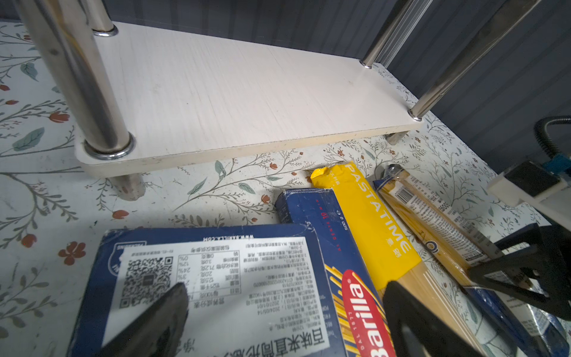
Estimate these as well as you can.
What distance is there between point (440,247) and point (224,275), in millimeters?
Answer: 295 millimeters or so.
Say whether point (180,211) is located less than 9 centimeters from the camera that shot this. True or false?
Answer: false
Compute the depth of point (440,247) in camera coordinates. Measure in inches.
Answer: That's 10.8 inches.
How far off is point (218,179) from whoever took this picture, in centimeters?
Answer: Close to 24.2 centimeters.
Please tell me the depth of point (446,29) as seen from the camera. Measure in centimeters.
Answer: It's 61.0 centimeters away.
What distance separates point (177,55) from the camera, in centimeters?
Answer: I'd estimate 24.0 centimeters.
